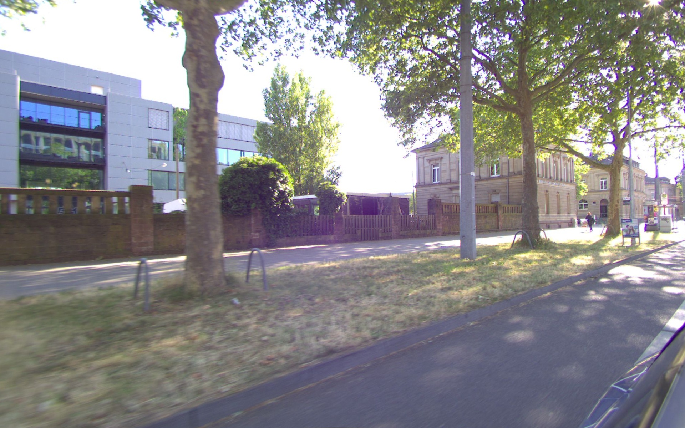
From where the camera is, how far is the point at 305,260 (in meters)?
11.6

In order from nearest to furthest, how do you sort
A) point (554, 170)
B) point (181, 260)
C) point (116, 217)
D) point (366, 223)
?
point (181, 260) < point (116, 217) < point (366, 223) < point (554, 170)

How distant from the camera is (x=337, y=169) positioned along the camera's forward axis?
111 ft

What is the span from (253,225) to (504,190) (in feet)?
95.0

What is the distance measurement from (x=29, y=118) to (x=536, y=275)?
5097 cm

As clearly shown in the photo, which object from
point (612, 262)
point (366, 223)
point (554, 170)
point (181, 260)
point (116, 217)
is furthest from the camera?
point (554, 170)

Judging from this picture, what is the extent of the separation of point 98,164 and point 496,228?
44472 mm

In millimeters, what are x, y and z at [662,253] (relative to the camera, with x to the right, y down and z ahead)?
(12006, 1532, 13086)

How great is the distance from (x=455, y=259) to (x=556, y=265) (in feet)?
8.63

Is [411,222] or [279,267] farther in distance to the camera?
[411,222]

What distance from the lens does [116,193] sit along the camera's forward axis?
12705 millimetres

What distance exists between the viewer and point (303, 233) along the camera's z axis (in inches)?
694

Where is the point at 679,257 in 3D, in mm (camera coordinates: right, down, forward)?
(11310, 1525, 11735)

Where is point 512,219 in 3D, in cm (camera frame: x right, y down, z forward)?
(1613, 80, 3269)

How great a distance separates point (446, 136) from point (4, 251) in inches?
744

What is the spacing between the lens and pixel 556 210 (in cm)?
3958

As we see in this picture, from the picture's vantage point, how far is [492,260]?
10.4m

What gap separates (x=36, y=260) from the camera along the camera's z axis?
11034 mm

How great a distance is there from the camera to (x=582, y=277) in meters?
7.96

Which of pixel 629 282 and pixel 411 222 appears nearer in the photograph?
pixel 629 282

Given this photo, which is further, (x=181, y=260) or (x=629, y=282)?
(x=629, y=282)

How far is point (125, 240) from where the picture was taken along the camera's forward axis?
12.7m

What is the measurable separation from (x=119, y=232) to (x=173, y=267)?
8.47 m
